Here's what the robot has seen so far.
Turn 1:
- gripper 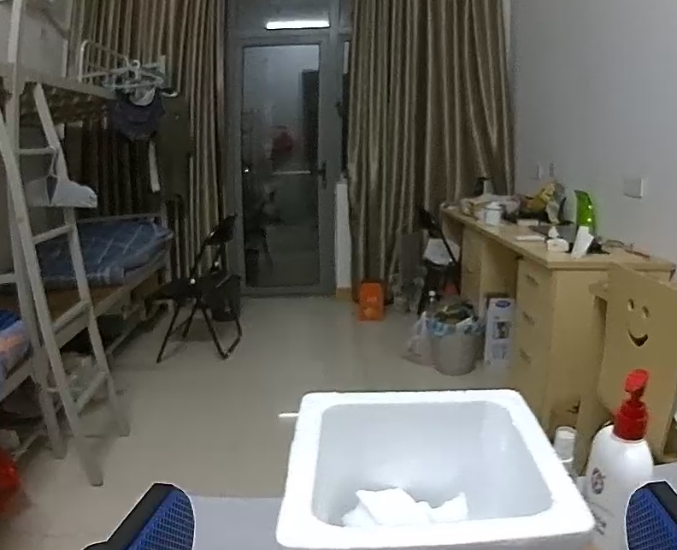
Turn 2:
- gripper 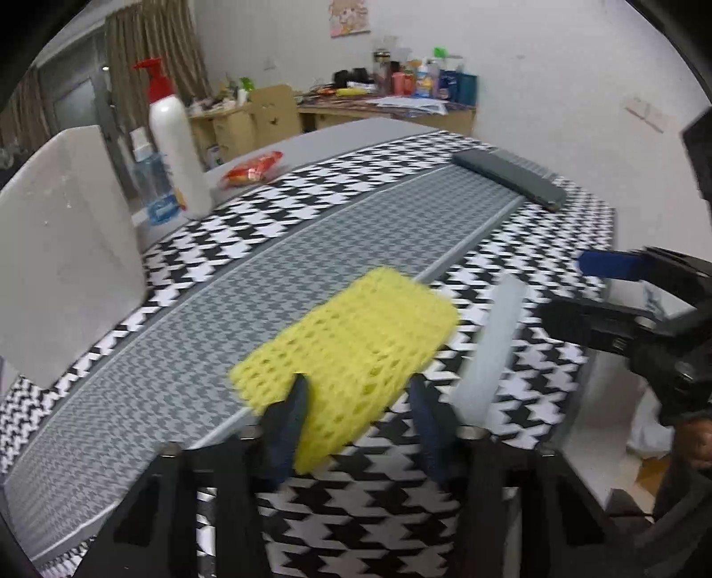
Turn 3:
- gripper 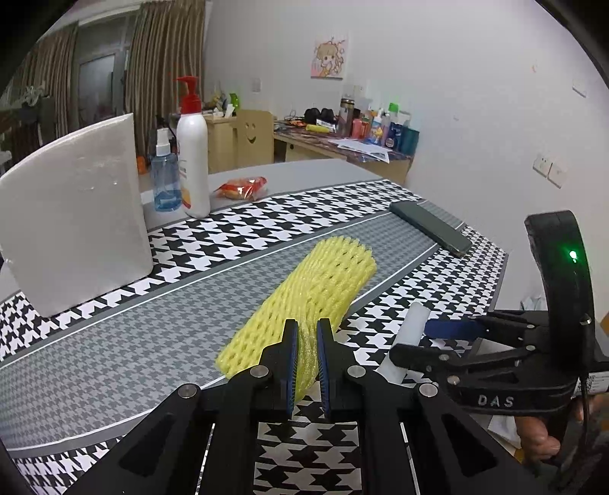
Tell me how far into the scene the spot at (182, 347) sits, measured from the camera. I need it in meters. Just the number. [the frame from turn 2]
0.15
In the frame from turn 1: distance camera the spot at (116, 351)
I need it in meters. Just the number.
2.97
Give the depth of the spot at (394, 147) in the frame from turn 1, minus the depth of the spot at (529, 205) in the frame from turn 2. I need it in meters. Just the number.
3.43
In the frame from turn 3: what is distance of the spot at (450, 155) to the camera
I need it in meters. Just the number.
0.90
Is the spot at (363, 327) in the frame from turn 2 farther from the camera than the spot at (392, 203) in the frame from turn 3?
No
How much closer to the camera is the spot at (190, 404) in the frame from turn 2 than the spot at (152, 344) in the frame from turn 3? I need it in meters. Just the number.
0.03
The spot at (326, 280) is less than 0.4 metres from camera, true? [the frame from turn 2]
Yes
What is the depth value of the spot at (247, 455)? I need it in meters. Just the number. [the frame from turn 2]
0.07
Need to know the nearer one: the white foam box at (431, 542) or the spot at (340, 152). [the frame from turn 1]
white foam box at (431, 542)
